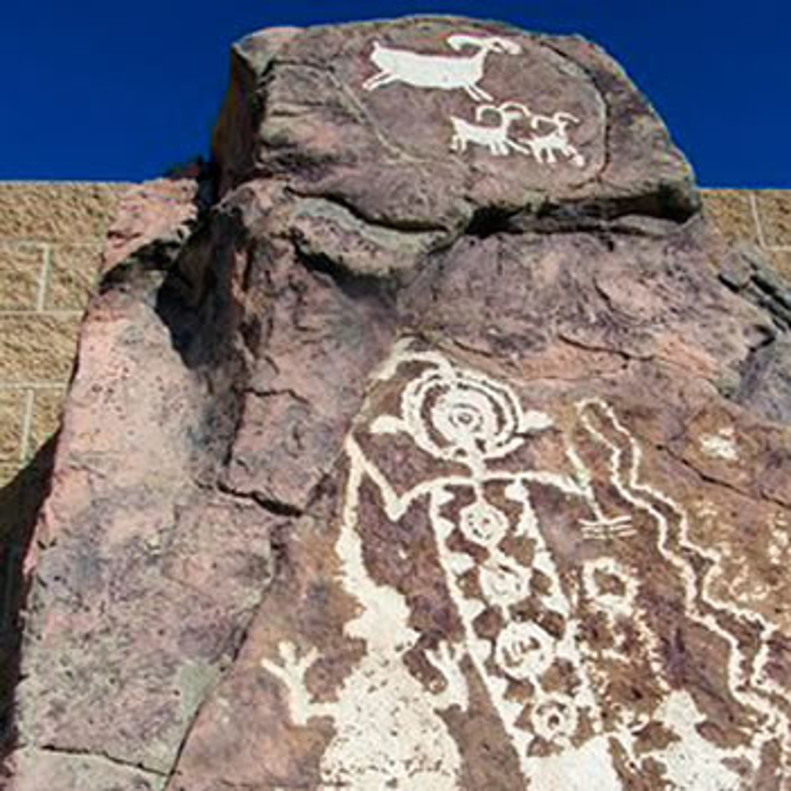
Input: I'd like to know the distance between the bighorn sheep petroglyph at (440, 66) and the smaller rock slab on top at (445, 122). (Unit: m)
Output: Straight line: 0.18 meters.
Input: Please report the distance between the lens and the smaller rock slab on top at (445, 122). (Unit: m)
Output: I'd estimate 3.83 meters.
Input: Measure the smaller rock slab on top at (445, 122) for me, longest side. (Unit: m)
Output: Looks like 0.95 meters.
